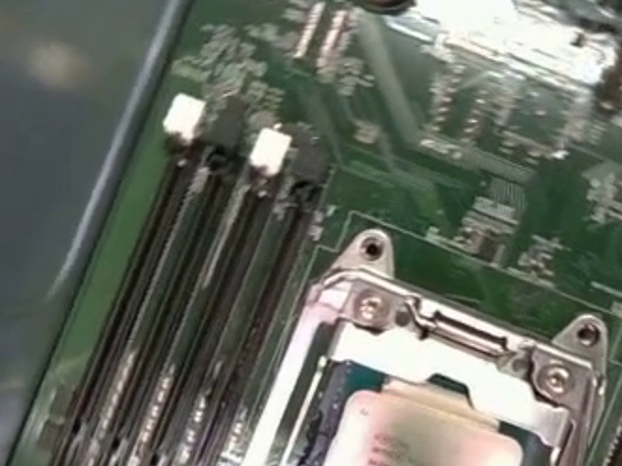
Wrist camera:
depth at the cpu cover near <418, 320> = 17.4cm.
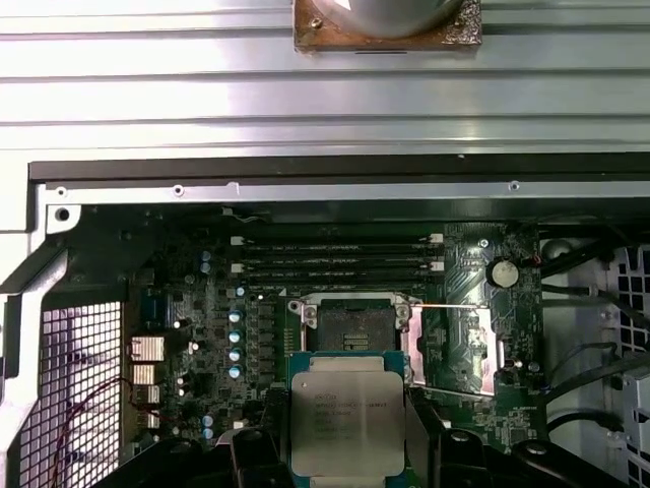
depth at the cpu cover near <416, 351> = 29.5cm.
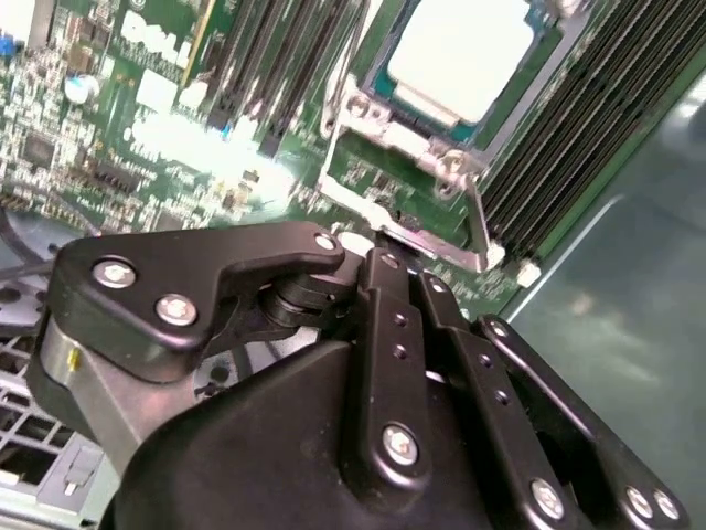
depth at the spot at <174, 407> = 6.8cm.
